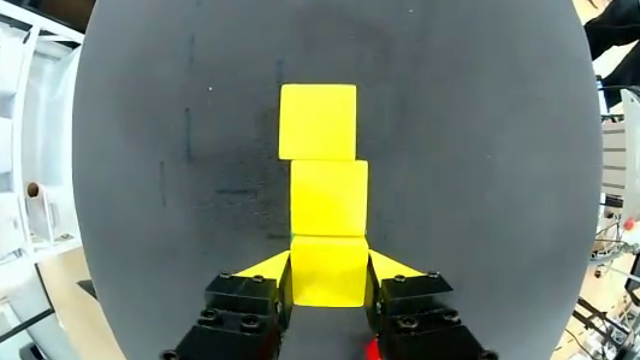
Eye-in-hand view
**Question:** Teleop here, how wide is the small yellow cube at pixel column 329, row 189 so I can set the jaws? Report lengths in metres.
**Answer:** 0.028

